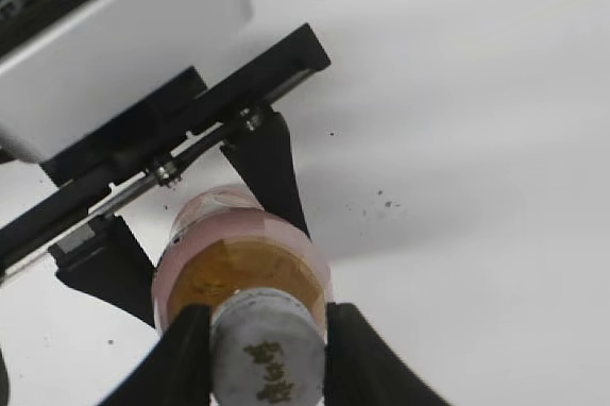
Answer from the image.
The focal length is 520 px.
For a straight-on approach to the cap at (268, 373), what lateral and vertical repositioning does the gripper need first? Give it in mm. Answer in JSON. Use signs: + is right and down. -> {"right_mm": -1, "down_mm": 4}
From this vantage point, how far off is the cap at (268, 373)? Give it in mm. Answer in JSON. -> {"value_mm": 118}
